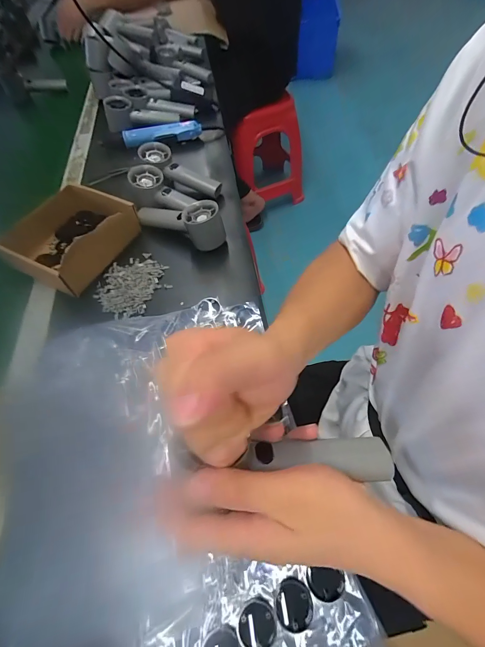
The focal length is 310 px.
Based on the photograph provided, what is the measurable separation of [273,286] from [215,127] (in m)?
1.179

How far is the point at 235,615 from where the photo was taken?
240 mm

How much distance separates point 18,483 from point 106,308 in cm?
22.8

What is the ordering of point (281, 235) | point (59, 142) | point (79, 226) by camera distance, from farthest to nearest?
point (281, 235) > point (59, 142) > point (79, 226)

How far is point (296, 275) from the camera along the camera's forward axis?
1915 mm

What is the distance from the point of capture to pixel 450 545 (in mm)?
203

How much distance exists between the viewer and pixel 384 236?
286 millimetres

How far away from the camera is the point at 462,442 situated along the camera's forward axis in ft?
0.757

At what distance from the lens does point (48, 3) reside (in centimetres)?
143.7

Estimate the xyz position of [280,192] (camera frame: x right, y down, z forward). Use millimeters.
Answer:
(198, -676, 1588)

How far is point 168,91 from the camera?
72.5 centimetres

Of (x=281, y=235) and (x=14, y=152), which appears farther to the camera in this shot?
(x=281, y=235)

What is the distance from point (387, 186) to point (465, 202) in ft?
0.292

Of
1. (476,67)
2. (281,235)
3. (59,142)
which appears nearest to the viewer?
(476,67)

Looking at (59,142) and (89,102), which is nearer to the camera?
(89,102)

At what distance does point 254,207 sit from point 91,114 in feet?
2.864

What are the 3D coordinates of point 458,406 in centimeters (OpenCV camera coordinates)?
(16.2, 6.2, 23.0)

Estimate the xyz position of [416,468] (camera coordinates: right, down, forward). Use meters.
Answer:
(0.165, 0.137, 0.291)

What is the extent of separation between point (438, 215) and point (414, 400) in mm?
161

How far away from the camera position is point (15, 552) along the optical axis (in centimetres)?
28.8

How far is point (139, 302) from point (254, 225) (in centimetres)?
124.1

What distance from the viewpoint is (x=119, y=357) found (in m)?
0.357

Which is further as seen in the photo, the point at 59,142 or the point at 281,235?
the point at 281,235
